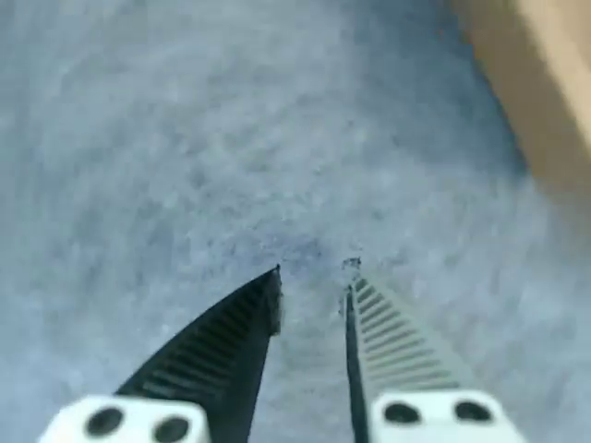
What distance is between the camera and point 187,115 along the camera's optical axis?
12.5 cm

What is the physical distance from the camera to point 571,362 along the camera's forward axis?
0.447 ft

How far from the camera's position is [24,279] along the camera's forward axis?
151 mm

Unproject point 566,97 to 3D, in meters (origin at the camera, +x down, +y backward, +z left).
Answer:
(-0.022, -0.073, -0.047)

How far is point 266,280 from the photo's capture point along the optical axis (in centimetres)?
12.5

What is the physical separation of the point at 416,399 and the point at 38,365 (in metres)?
0.152

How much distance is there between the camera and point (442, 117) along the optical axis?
0.382 feet

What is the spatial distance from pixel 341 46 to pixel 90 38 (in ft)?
0.238

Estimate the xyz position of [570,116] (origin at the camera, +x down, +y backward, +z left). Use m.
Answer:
(-0.018, -0.074, -0.049)

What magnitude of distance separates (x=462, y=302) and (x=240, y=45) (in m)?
0.103

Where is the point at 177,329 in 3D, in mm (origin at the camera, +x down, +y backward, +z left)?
(39, -150, 42)

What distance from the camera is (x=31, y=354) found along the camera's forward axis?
16.2 cm

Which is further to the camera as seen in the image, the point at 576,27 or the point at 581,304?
the point at 581,304

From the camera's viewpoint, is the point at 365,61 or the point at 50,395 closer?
the point at 365,61

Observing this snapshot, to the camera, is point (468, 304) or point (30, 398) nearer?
point (468, 304)

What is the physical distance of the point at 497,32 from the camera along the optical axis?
84 mm

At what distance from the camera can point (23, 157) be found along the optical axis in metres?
0.136

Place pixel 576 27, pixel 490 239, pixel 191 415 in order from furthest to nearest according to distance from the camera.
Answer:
pixel 490 239 > pixel 576 27 > pixel 191 415

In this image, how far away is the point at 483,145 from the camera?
117mm

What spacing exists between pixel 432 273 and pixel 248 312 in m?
0.060

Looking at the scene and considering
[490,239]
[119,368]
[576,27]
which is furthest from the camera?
[119,368]

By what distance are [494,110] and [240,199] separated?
77 mm
